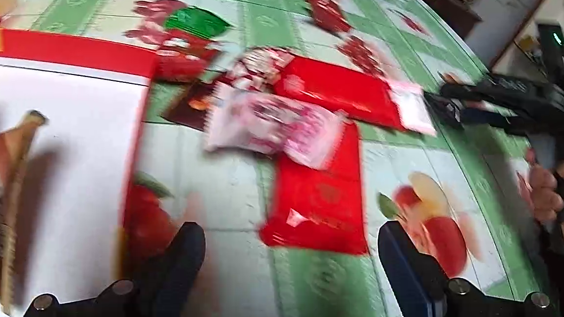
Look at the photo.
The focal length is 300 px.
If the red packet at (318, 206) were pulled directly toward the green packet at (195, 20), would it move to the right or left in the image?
Left

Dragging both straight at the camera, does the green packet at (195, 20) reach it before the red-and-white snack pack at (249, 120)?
No

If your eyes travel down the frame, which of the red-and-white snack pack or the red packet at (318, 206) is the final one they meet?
The red packet

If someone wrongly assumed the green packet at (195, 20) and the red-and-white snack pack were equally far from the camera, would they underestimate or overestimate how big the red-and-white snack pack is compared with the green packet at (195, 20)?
Overestimate

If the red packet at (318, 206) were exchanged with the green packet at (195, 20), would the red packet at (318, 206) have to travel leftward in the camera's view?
Yes

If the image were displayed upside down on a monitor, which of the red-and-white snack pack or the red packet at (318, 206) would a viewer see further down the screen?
The red-and-white snack pack

